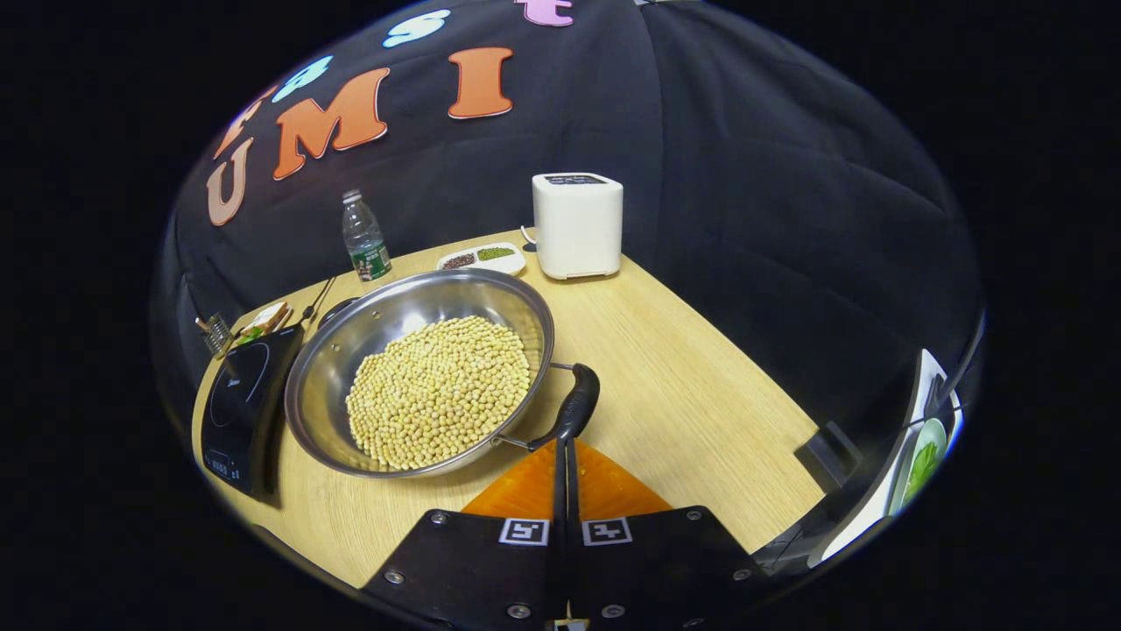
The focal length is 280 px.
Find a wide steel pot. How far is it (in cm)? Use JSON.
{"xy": [350, 346], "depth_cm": 26.4}
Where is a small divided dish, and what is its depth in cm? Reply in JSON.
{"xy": [482, 257], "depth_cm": 50.7}
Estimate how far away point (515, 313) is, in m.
0.294
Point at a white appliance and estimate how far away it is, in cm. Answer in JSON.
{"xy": [578, 223], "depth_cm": 36.9}
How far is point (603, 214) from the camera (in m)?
0.364
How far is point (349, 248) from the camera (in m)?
0.324
